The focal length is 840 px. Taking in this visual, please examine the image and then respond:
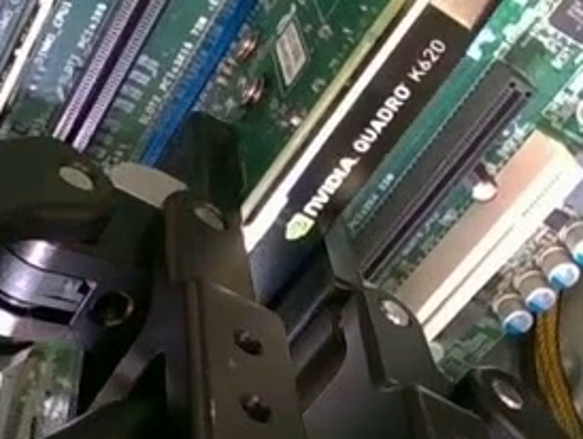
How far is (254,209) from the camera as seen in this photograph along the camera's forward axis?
0.128m

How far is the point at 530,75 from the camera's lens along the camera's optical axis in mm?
199

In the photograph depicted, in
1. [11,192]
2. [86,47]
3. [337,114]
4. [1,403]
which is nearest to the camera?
[11,192]

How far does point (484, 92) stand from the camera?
0.195 m

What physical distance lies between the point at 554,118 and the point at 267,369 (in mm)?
139

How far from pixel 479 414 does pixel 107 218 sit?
57 mm

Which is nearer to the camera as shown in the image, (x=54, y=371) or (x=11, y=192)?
(x=11, y=192)

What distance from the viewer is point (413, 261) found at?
22.2cm

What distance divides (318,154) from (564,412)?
124 mm

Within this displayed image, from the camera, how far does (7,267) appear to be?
10.1 centimetres

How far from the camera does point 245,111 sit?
15.4 centimetres

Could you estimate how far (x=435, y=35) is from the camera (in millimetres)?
122

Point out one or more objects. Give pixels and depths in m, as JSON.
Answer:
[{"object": "gpu", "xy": [375, 118], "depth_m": 0.128}]

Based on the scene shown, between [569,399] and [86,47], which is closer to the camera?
[86,47]

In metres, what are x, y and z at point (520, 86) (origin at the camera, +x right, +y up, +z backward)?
(0.050, 0.029, -0.189)

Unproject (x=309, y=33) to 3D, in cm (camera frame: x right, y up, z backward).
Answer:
(0.3, 3.2, -14.4)

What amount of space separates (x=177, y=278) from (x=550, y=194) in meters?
0.124

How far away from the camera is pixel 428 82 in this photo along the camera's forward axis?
0.126 metres
